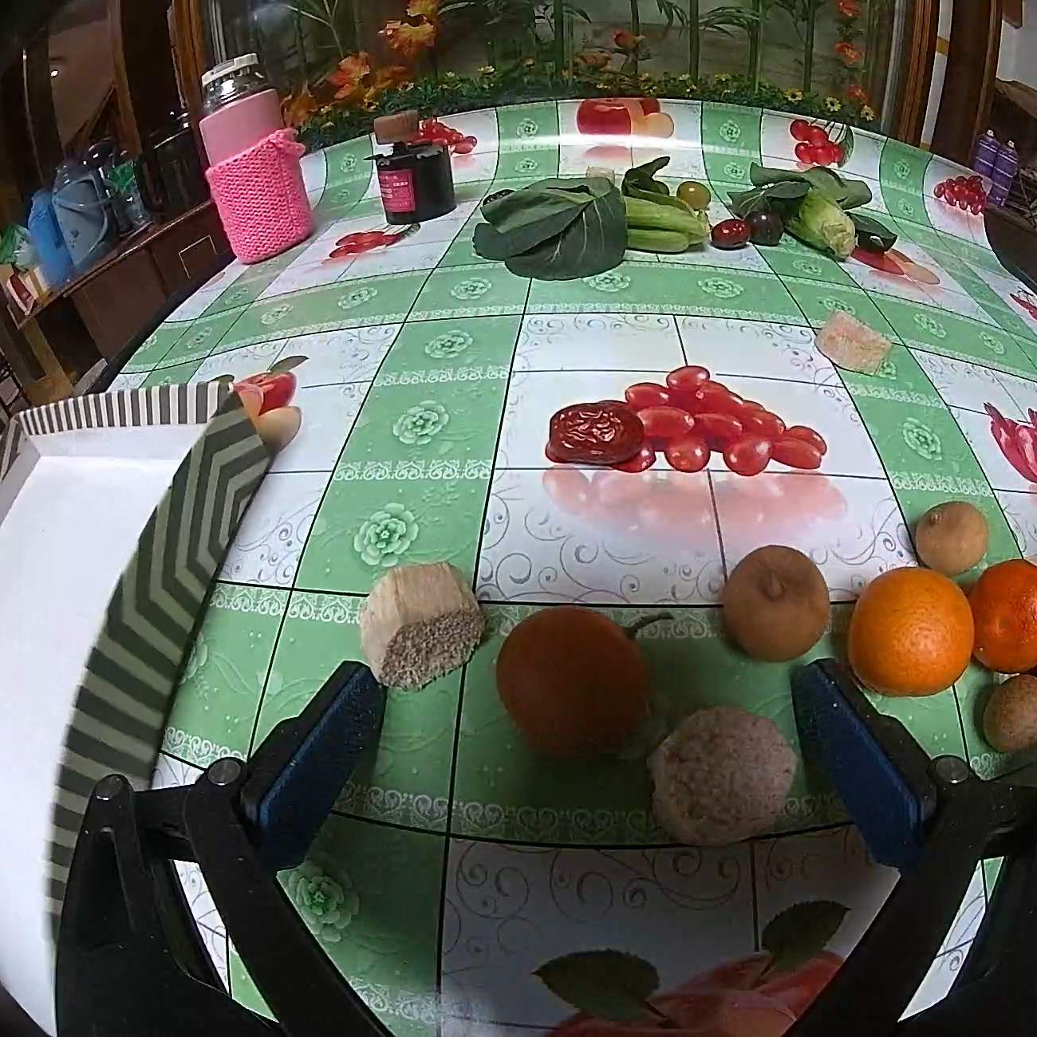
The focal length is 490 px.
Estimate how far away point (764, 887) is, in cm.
8.1
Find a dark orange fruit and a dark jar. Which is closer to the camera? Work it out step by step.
Dark orange fruit: pixel (573, 679), depth ≈ 8.7 cm
Dark jar: pixel (415, 180), depth ≈ 27.4 cm
Depths: 8.7 < 27.4
Closer to the camera: dark orange fruit
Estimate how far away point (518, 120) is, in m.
0.350
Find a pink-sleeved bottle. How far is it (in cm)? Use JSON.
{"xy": [257, 184], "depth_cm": 24.2}
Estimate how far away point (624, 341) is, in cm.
19.3
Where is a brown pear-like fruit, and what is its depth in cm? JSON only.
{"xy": [776, 603], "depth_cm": 10.0}
